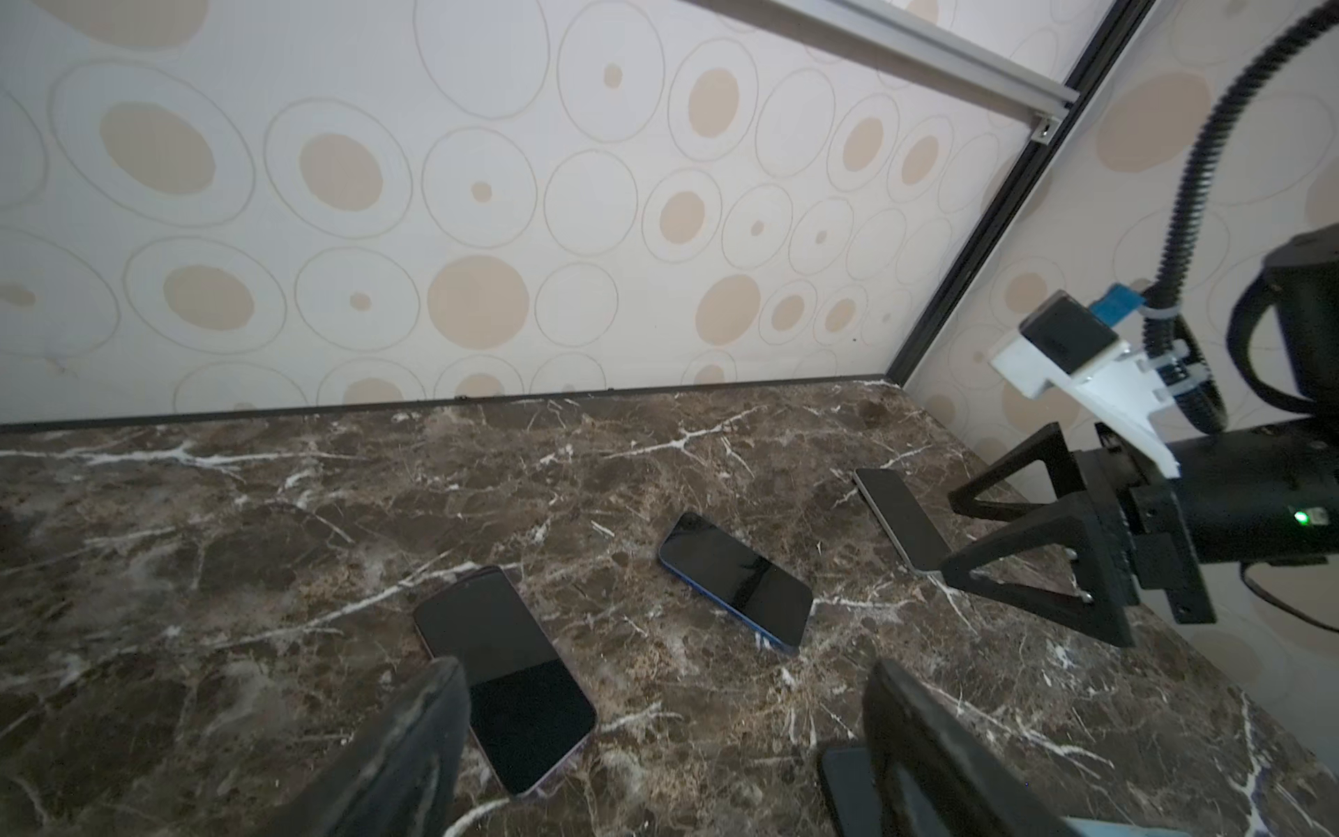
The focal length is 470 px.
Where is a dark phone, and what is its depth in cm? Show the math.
Position in the image: (532, 713)
Edge pixels: (446, 588), (559, 764)
Span in the image = √((559 − 446)² + (764 − 588)²) = 209 px
Physical span ≈ 14.4 cm
Depth = focal length × physical span / span in the image = 470 × 14.4 / 209 = 32.4 cm
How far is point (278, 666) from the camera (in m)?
0.309
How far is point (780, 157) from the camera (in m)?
0.557
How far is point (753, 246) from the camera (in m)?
0.622
